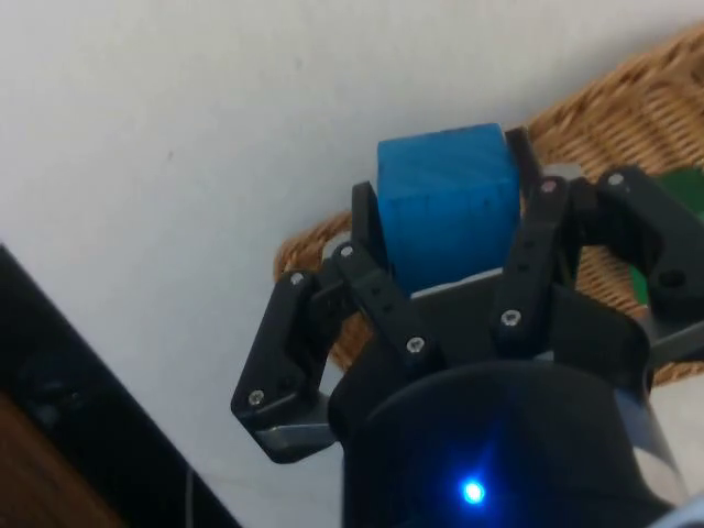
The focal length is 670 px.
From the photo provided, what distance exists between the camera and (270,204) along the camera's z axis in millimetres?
455

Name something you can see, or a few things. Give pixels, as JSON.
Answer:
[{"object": "blue block", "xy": [446, 204]}]

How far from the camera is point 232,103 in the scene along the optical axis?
0.417 meters

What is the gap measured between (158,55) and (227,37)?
0.046 m

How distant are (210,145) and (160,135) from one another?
0.112ft

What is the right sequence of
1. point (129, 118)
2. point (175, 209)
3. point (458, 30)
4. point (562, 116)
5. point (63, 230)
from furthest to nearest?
1. point (63, 230)
2. point (175, 209)
3. point (129, 118)
4. point (458, 30)
5. point (562, 116)

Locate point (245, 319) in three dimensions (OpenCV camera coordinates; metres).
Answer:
(-0.085, 0.034, 0.522)

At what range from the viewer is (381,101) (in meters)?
0.398

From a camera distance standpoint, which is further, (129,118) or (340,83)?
(129,118)

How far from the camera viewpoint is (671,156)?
373 millimetres

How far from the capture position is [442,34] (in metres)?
0.369

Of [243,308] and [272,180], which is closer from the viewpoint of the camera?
[272,180]

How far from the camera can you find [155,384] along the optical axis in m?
0.587

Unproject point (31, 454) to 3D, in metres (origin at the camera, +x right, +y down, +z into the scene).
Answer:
(-0.364, 0.202, 0.761)

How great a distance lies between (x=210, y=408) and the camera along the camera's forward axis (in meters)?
0.593

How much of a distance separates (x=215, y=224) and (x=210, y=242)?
0.016 meters

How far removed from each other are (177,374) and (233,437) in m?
0.083

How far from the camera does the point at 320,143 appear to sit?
421 millimetres
